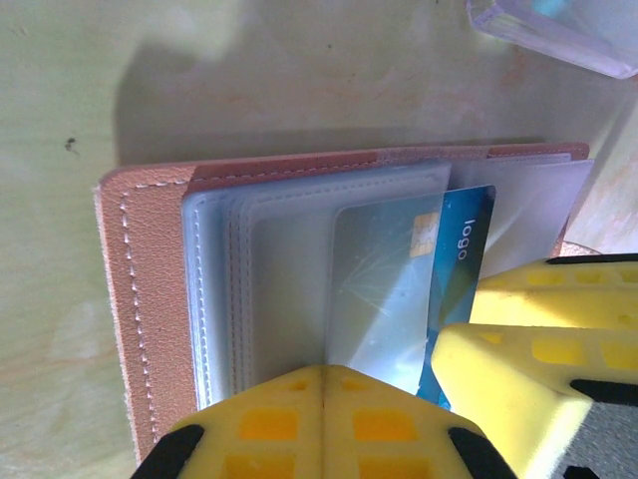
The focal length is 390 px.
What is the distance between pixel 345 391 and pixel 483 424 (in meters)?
0.040

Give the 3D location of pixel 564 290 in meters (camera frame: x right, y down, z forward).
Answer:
(0.070, 0.015, 0.110)

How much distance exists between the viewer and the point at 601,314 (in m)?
0.106

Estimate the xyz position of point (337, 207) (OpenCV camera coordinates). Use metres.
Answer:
(0.004, -0.007, 0.080)

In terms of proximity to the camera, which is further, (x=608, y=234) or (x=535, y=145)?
(x=608, y=234)

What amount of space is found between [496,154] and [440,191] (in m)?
0.035

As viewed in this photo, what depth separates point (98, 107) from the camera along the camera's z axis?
0.061 metres

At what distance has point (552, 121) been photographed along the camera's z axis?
139 mm

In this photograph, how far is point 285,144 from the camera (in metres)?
0.081

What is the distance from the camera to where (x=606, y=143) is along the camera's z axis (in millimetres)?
170

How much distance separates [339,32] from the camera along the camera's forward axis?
8.0 cm

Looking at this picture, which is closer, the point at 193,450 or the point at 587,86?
the point at 193,450

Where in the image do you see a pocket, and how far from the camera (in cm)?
(384, 289), 9.5 cm

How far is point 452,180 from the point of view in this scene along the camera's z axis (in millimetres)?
106

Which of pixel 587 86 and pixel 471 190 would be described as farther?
pixel 587 86

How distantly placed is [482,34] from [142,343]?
11.1cm

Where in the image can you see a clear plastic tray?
(559, 35)

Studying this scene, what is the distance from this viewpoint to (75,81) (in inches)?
2.28

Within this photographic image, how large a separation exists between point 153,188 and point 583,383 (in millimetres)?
88
